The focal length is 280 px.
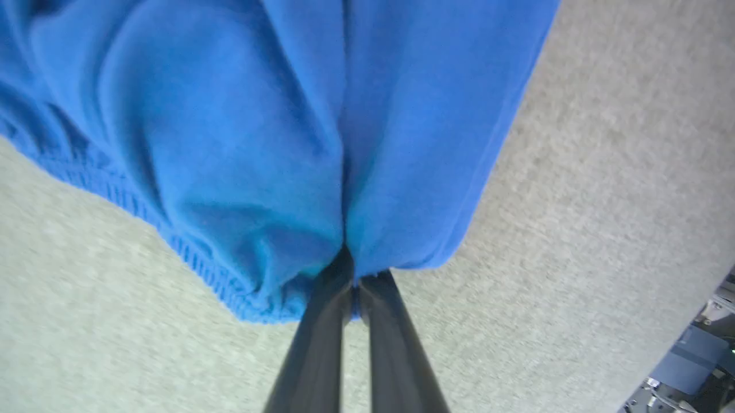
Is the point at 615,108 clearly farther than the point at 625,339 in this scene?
No

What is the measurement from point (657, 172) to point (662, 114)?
0.023 m

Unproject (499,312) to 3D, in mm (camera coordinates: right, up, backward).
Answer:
(59, -50, -123)

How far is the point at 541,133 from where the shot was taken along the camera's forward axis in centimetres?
10.7

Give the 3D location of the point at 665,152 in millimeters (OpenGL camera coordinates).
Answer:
(120, 19, -107)

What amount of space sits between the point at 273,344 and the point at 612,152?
0.540 feet

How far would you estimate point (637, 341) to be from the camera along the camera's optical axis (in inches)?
4.90

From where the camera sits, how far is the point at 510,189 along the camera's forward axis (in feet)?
0.366

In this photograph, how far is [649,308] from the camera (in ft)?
0.396

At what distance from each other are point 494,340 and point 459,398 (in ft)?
0.119

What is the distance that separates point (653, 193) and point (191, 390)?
234 millimetres

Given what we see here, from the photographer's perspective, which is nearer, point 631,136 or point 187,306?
point 631,136

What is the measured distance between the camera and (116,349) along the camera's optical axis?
0.463 feet

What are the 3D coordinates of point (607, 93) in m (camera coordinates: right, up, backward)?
(0.092, 0.040, -0.103)

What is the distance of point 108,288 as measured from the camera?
0.435 ft

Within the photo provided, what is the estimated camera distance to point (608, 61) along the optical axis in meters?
0.100

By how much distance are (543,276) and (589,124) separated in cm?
6.4

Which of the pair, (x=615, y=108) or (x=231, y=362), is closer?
(x=615, y=108)

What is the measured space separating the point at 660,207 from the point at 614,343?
6.6 centimetres

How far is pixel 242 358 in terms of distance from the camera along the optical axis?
0.134m

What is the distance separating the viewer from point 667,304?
0.394 feet
